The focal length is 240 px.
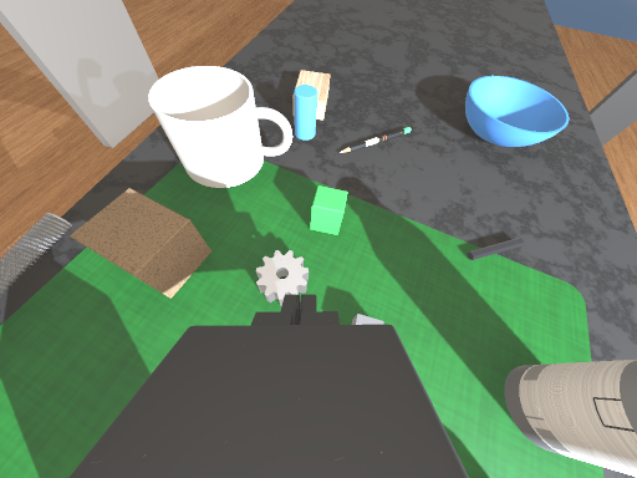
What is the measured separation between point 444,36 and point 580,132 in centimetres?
32.0

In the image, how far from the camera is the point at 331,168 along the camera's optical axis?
0.296 meters

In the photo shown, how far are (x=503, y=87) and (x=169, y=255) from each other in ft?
1.565

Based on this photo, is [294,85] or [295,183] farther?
[294,85]

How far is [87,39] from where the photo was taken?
1208 millimetres

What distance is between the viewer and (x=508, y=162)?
1.063 ft

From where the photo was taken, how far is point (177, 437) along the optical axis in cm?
5.7

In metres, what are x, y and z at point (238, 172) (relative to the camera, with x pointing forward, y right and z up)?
(0.258, -0.085, 0.070)

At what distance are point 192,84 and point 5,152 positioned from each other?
2087 mm

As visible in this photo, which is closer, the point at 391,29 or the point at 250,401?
the point at 250,401

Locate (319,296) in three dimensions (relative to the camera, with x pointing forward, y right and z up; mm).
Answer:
(216, 1, -51)

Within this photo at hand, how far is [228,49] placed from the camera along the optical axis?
2.174 m

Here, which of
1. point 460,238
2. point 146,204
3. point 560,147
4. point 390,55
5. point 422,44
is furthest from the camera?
point 422,44

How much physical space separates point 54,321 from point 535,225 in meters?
0.466

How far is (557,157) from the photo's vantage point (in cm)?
33.6

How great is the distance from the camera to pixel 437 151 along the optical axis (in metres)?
0.325

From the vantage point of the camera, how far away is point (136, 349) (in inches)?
7.32
